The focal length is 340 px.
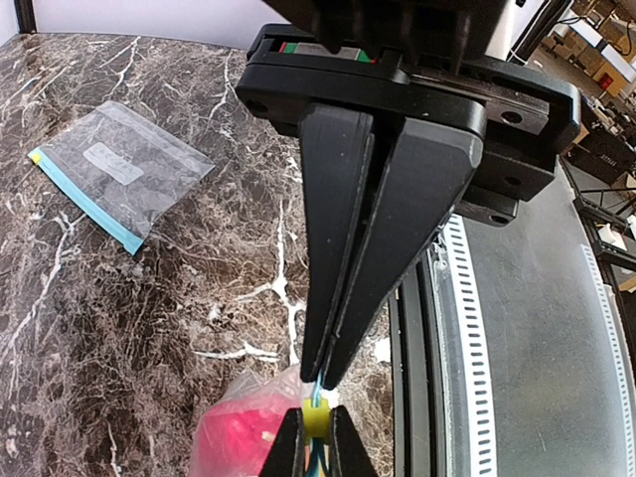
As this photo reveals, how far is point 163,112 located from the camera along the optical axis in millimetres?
390

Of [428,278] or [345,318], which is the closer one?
[345,318]

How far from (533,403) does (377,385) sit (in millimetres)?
218

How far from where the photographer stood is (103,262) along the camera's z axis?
0.904 feet

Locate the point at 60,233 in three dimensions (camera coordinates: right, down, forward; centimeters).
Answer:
(-24.5, -0.7, 27.3)

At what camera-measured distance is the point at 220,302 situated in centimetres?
29.1

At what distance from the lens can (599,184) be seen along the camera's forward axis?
2.647m

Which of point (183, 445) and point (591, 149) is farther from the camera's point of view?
point (591, 149)

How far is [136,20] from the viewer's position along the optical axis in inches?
19.21

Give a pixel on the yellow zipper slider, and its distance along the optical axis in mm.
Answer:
(316, 422), 87 mm

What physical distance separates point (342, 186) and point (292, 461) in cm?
6.5

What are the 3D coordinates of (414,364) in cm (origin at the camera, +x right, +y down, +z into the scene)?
(10.3, 12.2, 30.9)

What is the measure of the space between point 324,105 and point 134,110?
15.68 inches

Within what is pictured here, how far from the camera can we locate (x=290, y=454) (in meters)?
0.066

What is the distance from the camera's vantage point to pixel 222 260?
1.023 feet

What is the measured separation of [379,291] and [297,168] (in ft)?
1.084

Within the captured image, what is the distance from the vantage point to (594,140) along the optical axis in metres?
2.329
